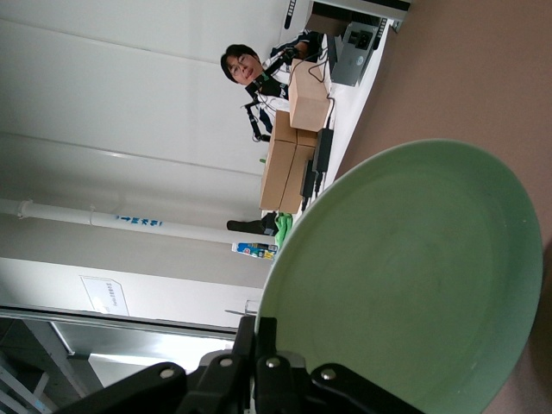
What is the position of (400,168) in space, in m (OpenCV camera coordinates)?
(0.058, -0.020, 0.158)

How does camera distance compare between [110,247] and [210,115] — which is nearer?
[210,115]

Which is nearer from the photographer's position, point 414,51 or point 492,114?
point 492,114

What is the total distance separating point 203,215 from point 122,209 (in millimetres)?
753

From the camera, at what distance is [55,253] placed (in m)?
2.787

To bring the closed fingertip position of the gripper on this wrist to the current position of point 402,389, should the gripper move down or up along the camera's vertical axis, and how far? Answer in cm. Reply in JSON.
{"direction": "down", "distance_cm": 4.2}

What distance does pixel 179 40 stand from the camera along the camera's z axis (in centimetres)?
214.0

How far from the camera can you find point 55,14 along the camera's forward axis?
6.829 feet

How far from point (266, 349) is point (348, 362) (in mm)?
74

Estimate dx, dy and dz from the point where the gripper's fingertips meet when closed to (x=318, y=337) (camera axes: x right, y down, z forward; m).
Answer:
(0.031, 0.003, 0.006)

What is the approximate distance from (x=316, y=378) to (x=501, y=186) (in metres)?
0.133

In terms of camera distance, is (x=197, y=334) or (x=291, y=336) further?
(x=197, y=334)

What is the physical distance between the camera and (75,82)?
234.6 centimetres

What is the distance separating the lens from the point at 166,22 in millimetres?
2078

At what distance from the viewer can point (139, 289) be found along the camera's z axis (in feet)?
9.484

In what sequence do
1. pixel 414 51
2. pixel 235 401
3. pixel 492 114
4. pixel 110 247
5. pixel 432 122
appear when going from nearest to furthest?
pixel 235 401 → pixel 492 114 → pixel 432 122 → pixel 414 51 → pixel 110 247

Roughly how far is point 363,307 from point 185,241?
2.970 metres

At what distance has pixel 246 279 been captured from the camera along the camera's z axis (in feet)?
9.395

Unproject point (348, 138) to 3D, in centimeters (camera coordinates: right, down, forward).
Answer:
(13.8, -14.3, 65.9)

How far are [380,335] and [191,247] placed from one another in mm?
2931

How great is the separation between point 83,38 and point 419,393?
8.839 ft

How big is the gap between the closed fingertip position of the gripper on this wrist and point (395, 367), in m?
0.087

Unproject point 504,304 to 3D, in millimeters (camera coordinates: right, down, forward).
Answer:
(129, 54, 190)

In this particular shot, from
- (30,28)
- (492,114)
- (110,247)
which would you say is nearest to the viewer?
(492,114)

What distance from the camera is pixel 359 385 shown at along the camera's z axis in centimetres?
10.3

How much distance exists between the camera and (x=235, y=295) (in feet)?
9.423

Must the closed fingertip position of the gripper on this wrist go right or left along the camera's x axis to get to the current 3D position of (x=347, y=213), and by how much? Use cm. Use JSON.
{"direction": "right", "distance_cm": 4.3}
